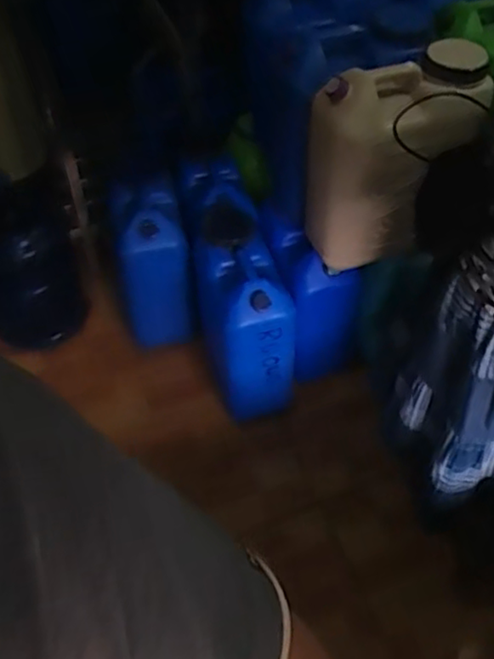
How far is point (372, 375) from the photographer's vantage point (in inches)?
64.39

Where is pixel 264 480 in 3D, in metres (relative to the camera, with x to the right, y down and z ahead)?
(0.042, 0.363, 1.639)

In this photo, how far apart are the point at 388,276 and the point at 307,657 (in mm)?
1220

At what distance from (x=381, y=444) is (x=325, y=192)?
0.58 m

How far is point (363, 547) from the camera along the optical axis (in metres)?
1.47

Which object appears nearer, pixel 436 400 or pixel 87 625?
pixel 87 625

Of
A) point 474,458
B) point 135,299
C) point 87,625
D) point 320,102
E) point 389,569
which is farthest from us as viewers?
point 135,299

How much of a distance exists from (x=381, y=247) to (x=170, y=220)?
1.795 feet

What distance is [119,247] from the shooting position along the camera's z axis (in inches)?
69.01

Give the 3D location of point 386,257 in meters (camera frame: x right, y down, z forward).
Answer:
(0.309, -0.159, 1.464)

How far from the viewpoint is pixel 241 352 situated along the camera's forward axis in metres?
1.55

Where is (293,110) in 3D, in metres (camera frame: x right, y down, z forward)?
(0.124, -0.582, 1.746)

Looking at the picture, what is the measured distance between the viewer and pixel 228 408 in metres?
1.75

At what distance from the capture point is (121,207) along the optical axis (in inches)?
72.34

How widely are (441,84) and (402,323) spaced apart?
0.46 meters

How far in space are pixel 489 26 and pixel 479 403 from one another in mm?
892

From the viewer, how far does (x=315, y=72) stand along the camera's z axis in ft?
5.19

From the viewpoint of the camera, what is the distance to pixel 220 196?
168.9 cm

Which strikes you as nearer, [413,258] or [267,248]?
[413,258]

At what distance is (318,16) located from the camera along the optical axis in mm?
1584

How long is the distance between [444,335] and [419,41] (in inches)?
27.14

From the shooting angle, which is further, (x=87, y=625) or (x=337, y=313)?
(x=337, y=313)

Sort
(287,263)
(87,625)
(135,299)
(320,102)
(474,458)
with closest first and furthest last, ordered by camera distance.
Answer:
(87,625) → (474,458) → (320,102) → (287,263) → (135,299)
